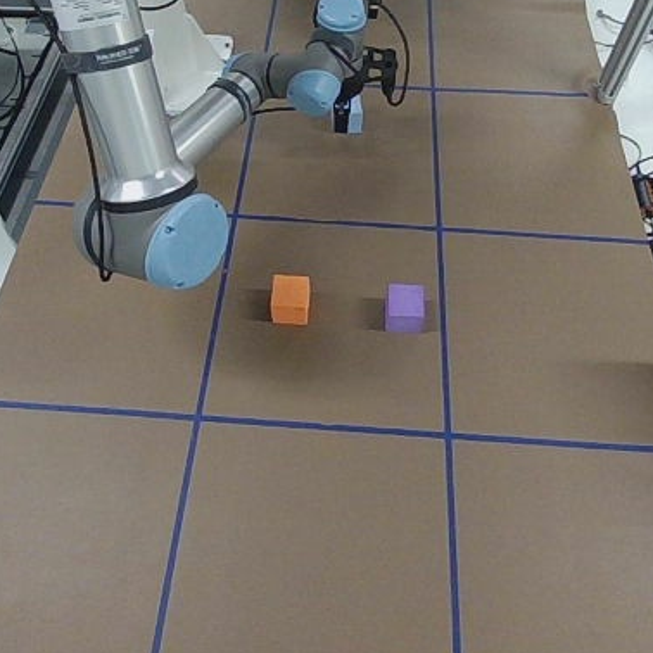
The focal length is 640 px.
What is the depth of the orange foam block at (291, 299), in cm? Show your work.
Actual span ≈ 8.5 cm
Edges: (291, 275), (291, 323)
Span in pixels = 323 - 275 = 48 px
Distance = focal length · actual span / span in pixels = 640 · 8.5 / 48 = 113.3 cm
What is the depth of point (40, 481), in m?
0.960
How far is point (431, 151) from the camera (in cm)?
135.0
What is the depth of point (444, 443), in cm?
99.5
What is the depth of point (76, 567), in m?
0.895
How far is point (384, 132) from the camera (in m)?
1.378
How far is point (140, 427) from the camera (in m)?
1.010
